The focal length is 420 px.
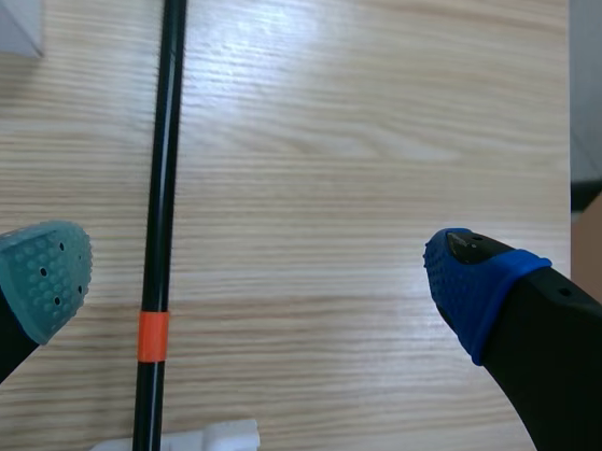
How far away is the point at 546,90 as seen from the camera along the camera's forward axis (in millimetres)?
275

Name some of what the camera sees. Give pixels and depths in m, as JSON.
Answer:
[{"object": "rod", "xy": [161, 187], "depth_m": 0.187}]

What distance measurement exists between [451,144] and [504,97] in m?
0.05

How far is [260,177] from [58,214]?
0.320 ft

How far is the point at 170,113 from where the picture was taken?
0.19 meters

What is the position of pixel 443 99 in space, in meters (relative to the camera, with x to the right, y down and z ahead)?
(0.085, -0.075, 0.253)

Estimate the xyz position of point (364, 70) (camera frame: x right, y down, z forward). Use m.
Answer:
(0.036, -0.088, 0.238)

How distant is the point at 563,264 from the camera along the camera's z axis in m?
0.28

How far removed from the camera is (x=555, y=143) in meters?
0.28

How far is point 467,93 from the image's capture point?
0.26m

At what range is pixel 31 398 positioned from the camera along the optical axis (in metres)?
0.19

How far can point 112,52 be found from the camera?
0.20 meters

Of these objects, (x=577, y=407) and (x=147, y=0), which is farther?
(x=147, y=0)

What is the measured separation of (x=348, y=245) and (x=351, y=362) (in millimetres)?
65

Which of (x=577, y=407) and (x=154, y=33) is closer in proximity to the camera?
(x=577, y=407)

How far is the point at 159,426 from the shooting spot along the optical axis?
0.18 metres

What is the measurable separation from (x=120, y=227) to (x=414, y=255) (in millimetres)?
160
